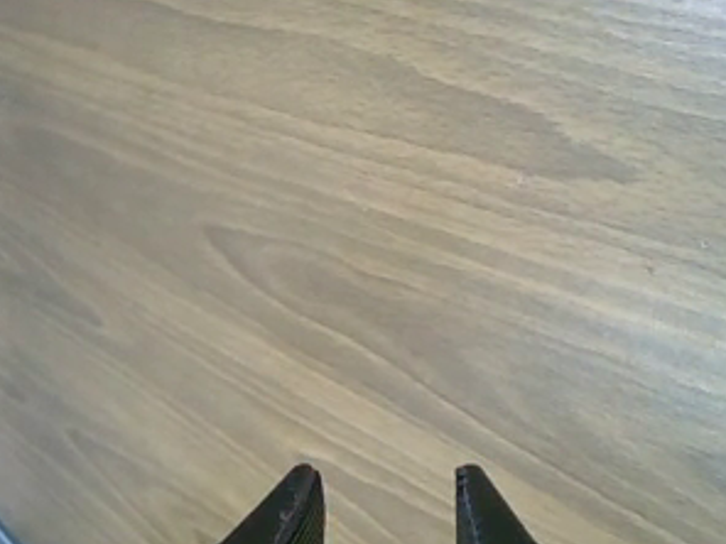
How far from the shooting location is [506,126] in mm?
267

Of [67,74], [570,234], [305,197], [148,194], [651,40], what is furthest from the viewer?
[67,74]

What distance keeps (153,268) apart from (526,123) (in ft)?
0.687

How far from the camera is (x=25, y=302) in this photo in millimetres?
525

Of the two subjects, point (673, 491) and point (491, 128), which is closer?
point (673, 491)

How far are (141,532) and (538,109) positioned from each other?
0.304 meters

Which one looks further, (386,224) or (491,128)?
(386,224)

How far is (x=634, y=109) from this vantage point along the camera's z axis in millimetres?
236

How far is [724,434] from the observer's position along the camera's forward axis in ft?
0.739

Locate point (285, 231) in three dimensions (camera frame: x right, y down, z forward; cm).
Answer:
(-2.7, -1.4, 34.7)

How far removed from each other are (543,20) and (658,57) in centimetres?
3.7

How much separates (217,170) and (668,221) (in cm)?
19.4

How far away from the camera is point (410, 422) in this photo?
12.14 inches

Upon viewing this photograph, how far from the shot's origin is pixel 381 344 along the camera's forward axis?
12.39 inches

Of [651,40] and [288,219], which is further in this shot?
[288,219]

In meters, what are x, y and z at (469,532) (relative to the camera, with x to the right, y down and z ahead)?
(0.013, 0.031, 0.111)

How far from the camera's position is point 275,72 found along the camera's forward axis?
1.116 ft

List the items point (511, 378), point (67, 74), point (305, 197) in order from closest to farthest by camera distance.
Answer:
1. point (511, 378)
2. point (305, 197)
3. point (67, 74)

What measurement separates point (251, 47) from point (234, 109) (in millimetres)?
24

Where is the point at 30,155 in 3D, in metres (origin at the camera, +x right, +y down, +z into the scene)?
(-0.165, -0.057, 0.498)

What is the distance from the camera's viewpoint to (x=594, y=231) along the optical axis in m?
0.248

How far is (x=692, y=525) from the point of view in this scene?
0.234 m

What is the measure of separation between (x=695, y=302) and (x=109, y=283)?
298 millimetres
